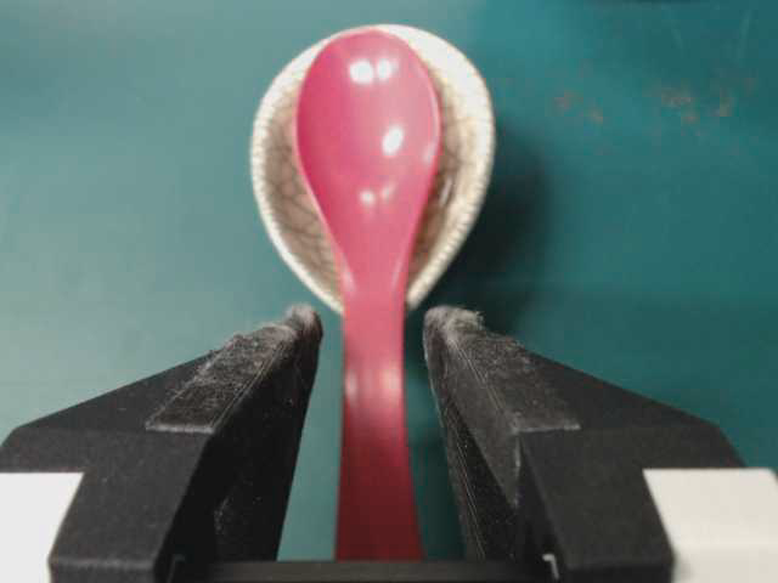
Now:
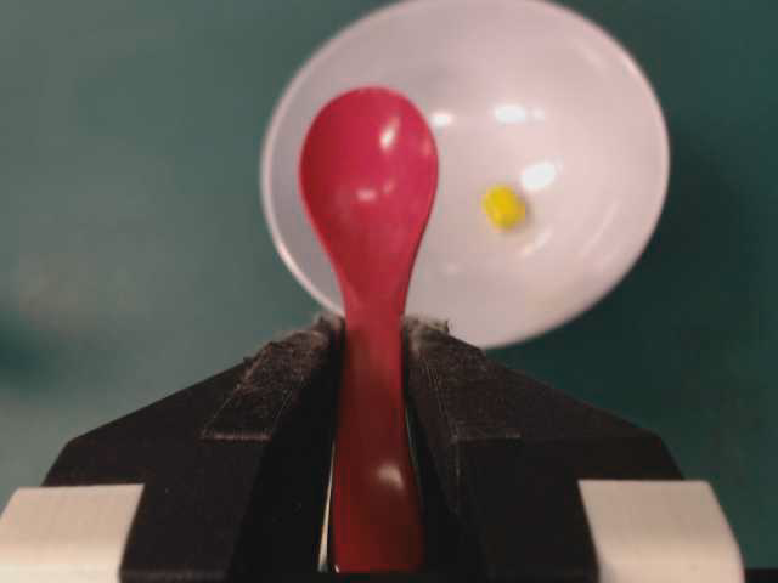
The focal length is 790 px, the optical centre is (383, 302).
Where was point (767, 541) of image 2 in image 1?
out of view
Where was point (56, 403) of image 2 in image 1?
[66, 103]
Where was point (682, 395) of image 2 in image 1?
out of view
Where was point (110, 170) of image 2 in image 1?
out of view
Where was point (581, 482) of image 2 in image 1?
on the gripper
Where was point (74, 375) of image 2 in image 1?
[96, 73]
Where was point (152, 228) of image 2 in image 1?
out of view
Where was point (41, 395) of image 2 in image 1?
[48, 94]
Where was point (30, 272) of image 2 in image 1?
out of view
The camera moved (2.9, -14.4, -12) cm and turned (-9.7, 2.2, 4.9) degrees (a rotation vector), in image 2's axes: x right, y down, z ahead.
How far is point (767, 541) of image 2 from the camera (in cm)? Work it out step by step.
In image 1: out of view, so can't triangulate
Depth by eye ≈ 30.0 cm
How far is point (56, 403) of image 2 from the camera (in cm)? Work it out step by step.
In image 1: (66, 103)
Lens distortion: small
Corrected for the turn = (66, 103) rotated by (9.7, -2.2, -4.9) degrees = (-13, -20)
Shift in y = -20 − 403 = -423 px
Pixels from centre = -20 − 302 = -322 px
Depth = (focal length × move down − pixels from centre × move ahead) ÷ shift = (790 × (-14.4) − (-322) × (-12)) ÷ (-423) = (-11376 − 3864) ÷ (-423) = -15240 ÷ (-423) = 36.0 cm
